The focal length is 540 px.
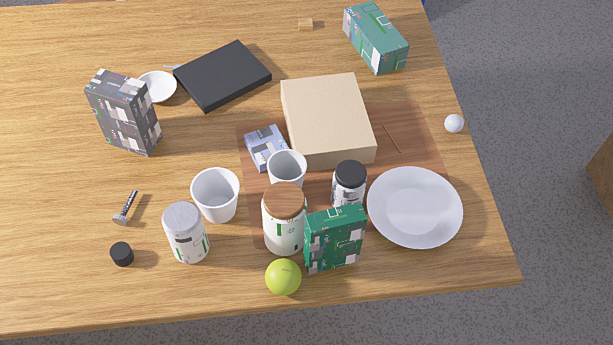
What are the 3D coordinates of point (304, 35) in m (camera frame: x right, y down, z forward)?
(-0.004, -0.340, 1.352)

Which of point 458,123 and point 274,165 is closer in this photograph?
point 274,165

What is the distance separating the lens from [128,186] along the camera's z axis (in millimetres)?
1089

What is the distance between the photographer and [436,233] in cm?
103.5

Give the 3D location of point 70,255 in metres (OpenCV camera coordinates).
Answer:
(-0.435, 0.153, 1.000)

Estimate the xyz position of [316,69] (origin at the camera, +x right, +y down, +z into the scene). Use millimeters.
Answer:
(24, -244, 1287)

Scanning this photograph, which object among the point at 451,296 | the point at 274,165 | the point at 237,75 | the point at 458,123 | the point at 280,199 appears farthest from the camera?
the point at 451,296

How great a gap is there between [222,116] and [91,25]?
1.489 ft

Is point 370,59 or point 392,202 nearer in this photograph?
point 392,202

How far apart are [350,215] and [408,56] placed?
594 mm

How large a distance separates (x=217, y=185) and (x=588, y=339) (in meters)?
1.459

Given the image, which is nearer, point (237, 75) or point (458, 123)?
point (458, 123)

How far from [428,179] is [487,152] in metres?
1.265

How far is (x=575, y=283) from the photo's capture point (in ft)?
6.339

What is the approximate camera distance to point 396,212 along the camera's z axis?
1064 mm

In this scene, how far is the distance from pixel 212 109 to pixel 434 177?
1.644ft

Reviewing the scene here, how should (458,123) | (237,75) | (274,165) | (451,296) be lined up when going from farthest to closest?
1. (451,296)
2. (237,75)
3. (458,123)
4. (274,165)

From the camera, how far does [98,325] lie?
0.934m

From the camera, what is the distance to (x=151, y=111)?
1.081 metres

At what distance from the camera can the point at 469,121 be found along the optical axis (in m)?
2.347

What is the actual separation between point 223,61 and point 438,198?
58.1cm

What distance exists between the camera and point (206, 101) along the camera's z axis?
1.190m

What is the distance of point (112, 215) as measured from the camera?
105.0cm
